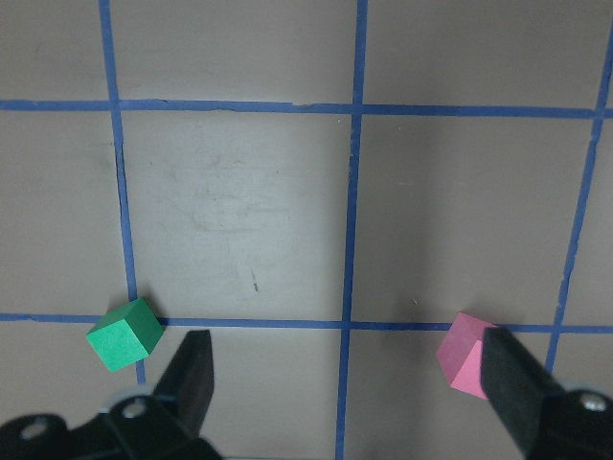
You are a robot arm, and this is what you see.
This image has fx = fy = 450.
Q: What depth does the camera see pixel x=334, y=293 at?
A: Looks like 0.496 m.
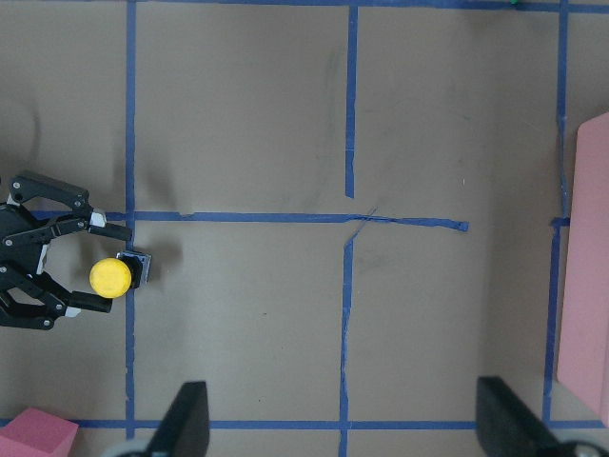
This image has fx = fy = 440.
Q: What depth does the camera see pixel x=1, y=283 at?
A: Looks like 0.375 m.
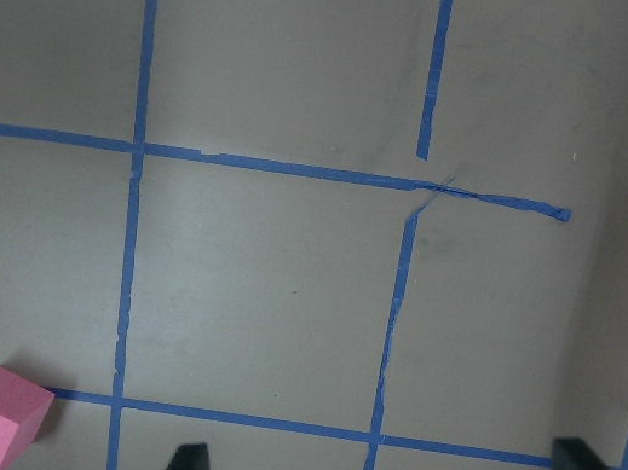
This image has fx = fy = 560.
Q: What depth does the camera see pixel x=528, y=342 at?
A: Looks like 0.488 m.
